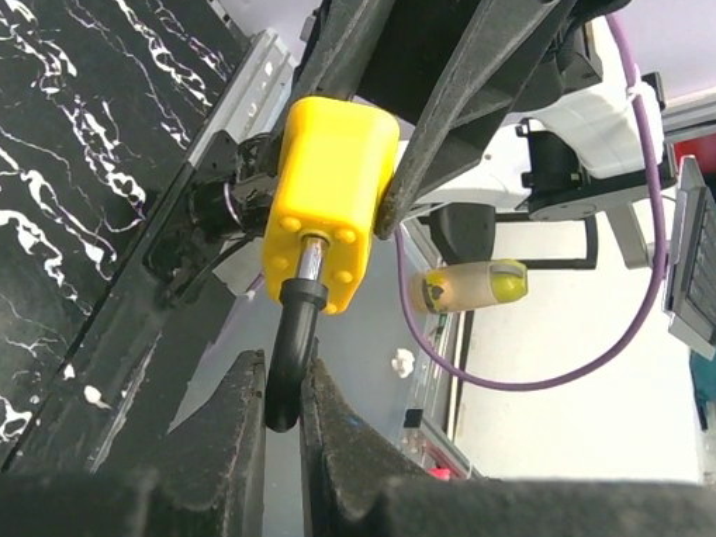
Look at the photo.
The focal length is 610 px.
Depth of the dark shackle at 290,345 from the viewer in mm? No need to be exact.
126 mm
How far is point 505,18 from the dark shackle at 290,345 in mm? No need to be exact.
109 mm
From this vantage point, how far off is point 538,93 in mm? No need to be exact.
322 mm
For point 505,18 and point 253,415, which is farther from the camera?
Point 505,18
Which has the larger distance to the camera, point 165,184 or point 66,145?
Point 165,184
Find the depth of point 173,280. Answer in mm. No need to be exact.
571 mm
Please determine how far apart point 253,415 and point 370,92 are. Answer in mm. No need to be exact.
157 mm
